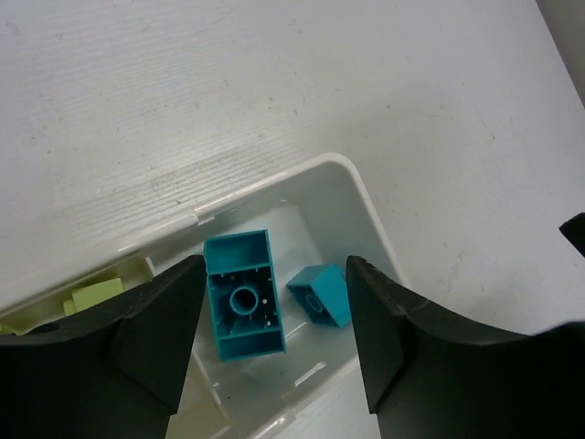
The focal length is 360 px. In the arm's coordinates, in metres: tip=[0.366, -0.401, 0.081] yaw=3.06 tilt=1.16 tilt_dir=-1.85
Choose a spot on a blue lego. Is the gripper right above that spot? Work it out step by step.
Blue lego: pixel (239, 260)
Where the gripper would land: (259, 269)
Offset right in the image ~ -0.008 m
Offset up in the image ~ 0.005 m
Image right, in the arm's axes = (cos(yaw), sin(yaw)) = (cos(3.06), sin(3.06)) = (-0.997, 0.082)
Image up, in the arm's axes = (-sin(yaw), cos(yaw)) = (-0.082, -0.997)
Move = offset right * image right + offset up * image up = -0.008 * (-0.997, 0.082) + 0.005 * (-0.082, -0.997) = (0.008, -0.006) m
Target = tip + move = (0.366, -0.401) + (0.008, -0.006) = (0.374, -0.407) m
Length of the move = sqrt(0.008**2 + (-0.006)**2) = 0.010 m
Lined up (within 0.02 m)? 0.010 < 0.02, so yes
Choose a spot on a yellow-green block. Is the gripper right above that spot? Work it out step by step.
Yellow-green block: pixel (86, 297)
Where the gripper would land: (259, 269)
Offset right in the image ~ -0.074 m
Offset up in the image ~ -0.014 m
Image right, in the arm's axes = (cos(yaw), sin(yaw)) = (cos(3.06), sin(3.06)) = (-0.997, 0.082)
Image up, in the arm's axes = (-sin(yaw), cos(yaw)) = (-0.082, -0.997)
Move = offset right * image right + offset up * image up = -0.074 * (-0.997, 0.082) + (-0.014) * (-0.082, -0.997) = (0.075, 0.008) m
Target = tip + move = (0.366, -0.401) + (0.075, 0.008) = (0.441, -0.393) m
Length of the move = sqrt(0.075**2 + 0.008**2) = 0.075 m
Lined up (within 0.02 m)? 0.075 >= 0.02, so no
